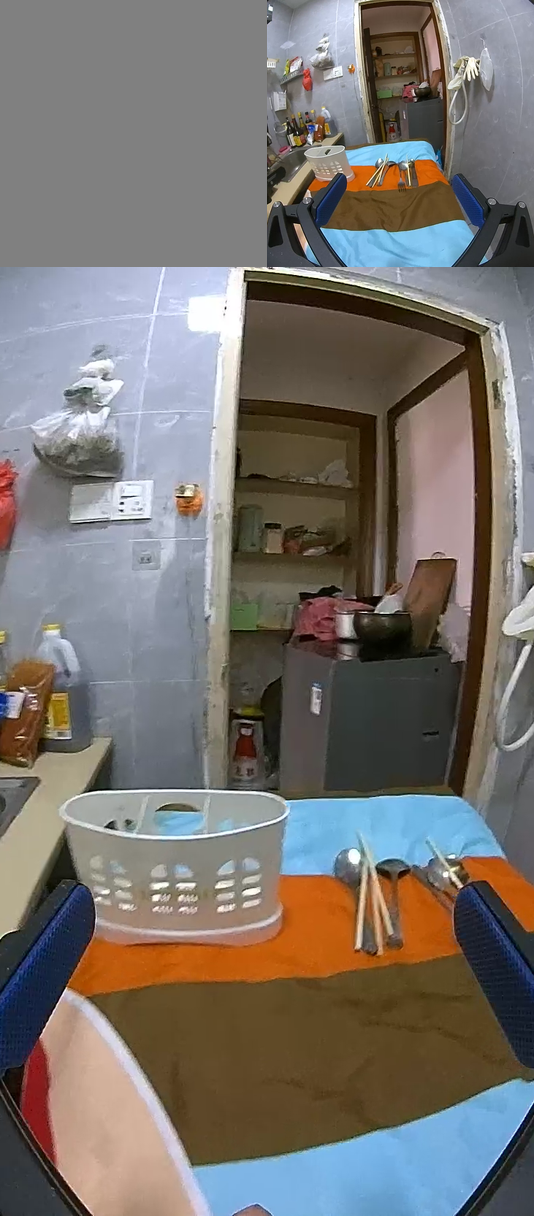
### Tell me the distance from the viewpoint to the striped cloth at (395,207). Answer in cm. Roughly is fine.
approximately 30 centimetres

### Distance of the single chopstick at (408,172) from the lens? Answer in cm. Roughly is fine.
approximately 46 centimetres

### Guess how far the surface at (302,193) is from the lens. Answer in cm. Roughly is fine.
approximately 38 centimetres

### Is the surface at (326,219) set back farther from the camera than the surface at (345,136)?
no

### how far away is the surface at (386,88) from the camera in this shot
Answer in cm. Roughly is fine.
approximately 219 centimetres

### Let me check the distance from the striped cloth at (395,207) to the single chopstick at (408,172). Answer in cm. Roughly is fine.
approximately 17 centimetres

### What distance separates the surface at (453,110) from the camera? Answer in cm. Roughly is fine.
approximately 102 centimetres

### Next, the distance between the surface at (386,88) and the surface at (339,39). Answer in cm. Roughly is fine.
approximately 148 centimetres

